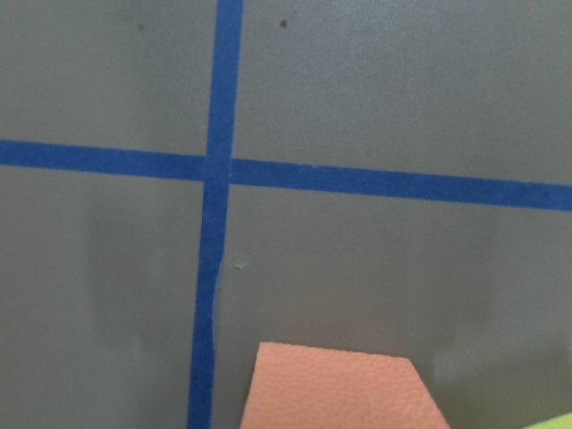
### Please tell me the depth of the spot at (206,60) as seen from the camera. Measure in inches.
approximately 6.2 inches

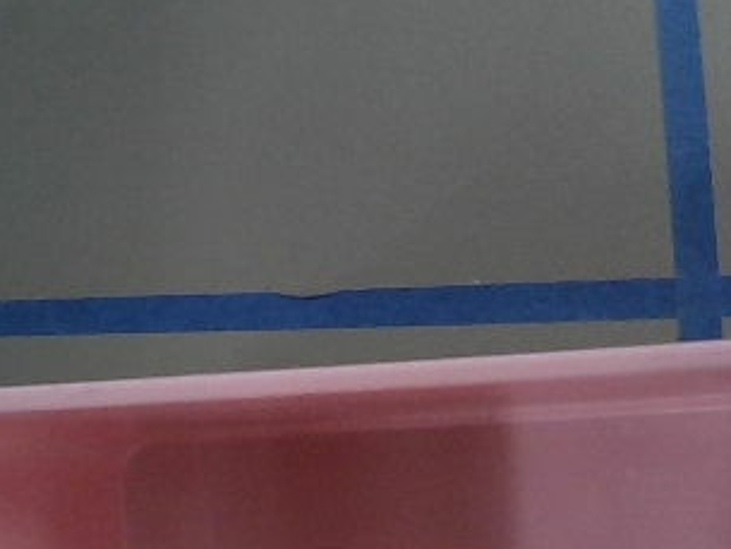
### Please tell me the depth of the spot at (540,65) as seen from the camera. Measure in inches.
approximately 11.2 inches

